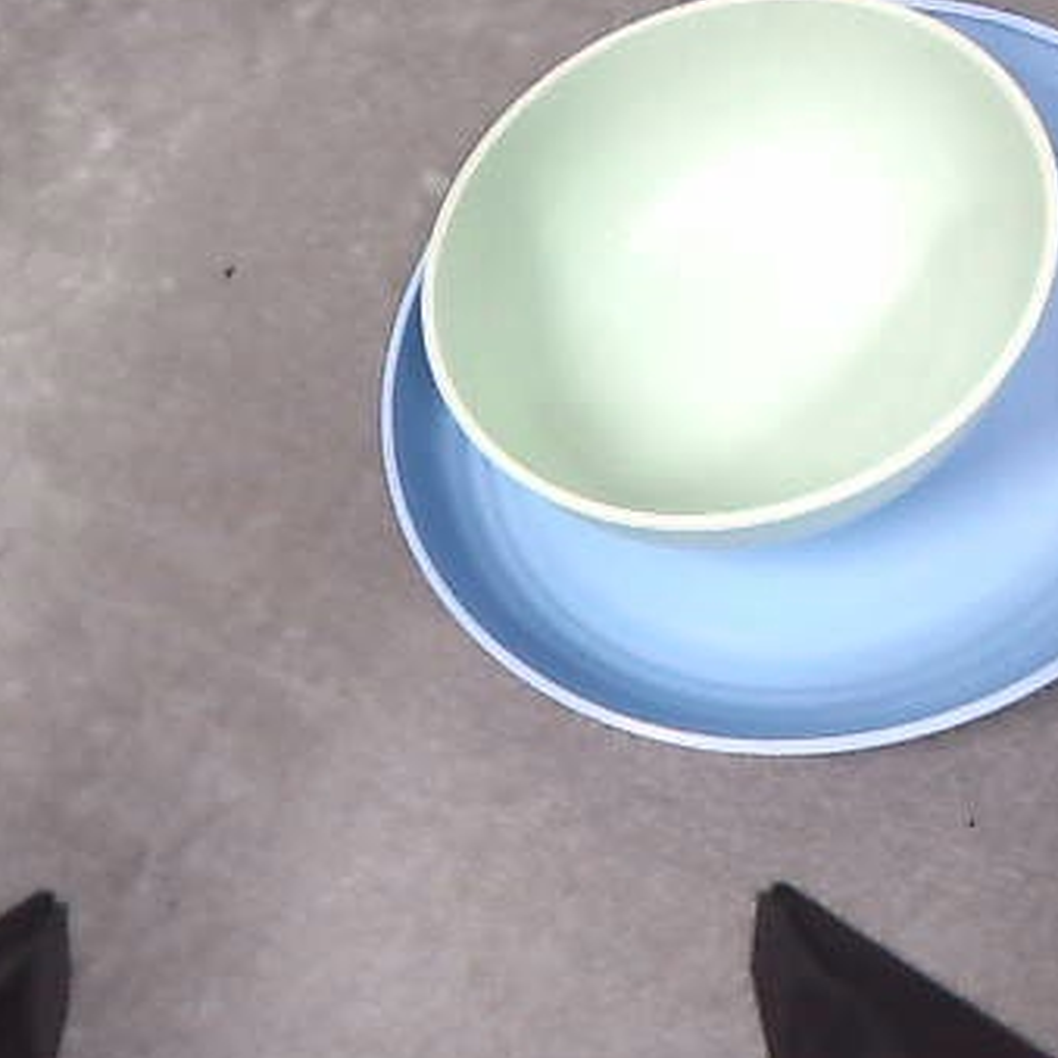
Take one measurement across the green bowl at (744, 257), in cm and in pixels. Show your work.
Real size ≈ 13.6 cm
Edge pixels: (429, 263), (1053, 263)
Size in the image = 1053 - 429 = 624 px
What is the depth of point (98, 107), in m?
0.48
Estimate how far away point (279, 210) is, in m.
0.44
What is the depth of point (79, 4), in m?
0.51
